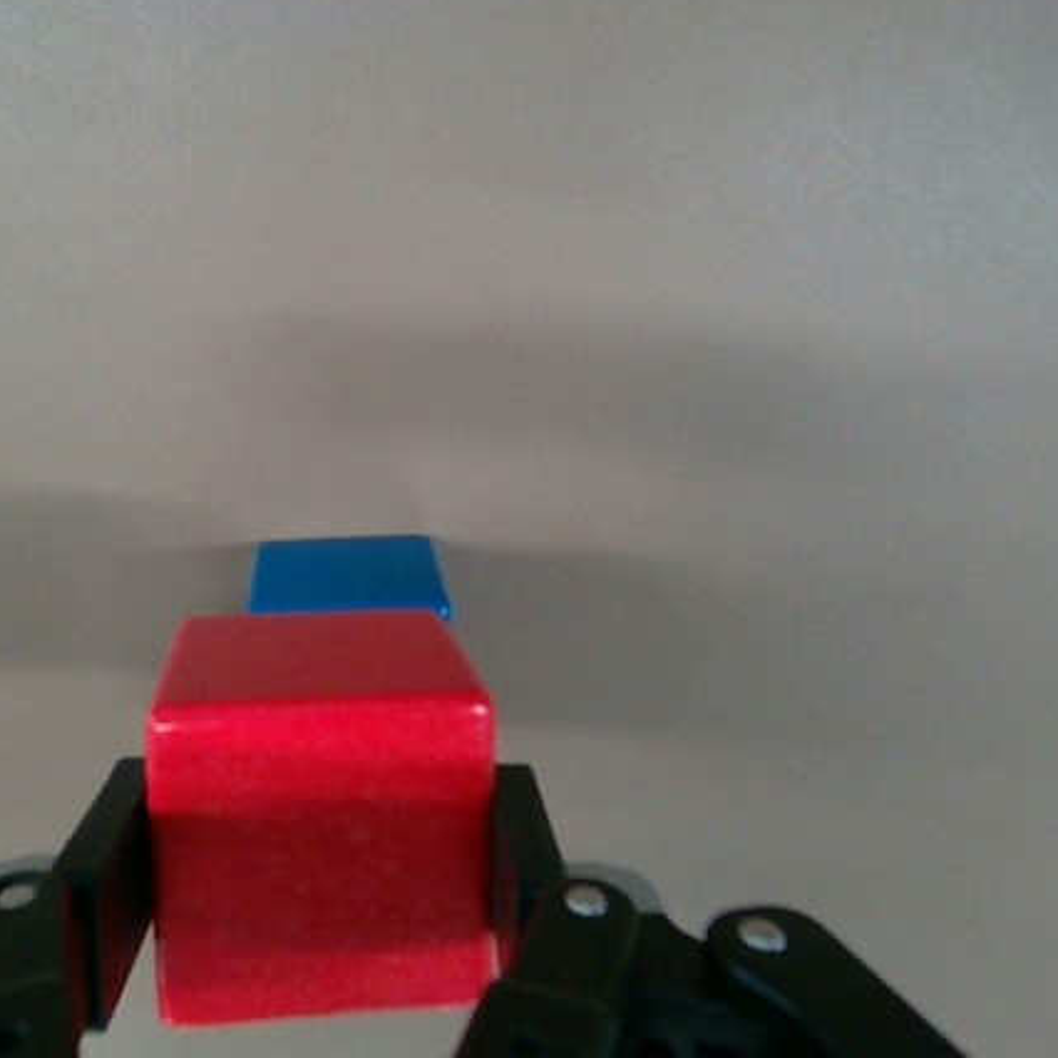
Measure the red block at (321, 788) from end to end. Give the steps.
Real span ≈ 6.2 cm
Endpoints: (316, 616), (328, 1011)
Span in pixels = √((328 - 316)² + (1011 - 616)²) = 395 px
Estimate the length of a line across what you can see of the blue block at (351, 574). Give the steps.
Real span ≈ 4.9 cm
Endpoints: (255, 571), (444, 578)
Span in pixels = √((444 - 255)² + (578 - 571)²) = 189 px
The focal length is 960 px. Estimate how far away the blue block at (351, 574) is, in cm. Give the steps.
Depth = focal length · real span / span in pixels = 960 · 4.9 / 189 = 24.9 cm
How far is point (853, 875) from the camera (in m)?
0.316
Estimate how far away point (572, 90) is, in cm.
24.3
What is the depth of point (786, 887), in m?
0.315
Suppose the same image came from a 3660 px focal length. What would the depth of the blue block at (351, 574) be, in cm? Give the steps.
Depth = focal length · real span / span in pixels = 3660 · 4.9 / 189 = 94.9 cm
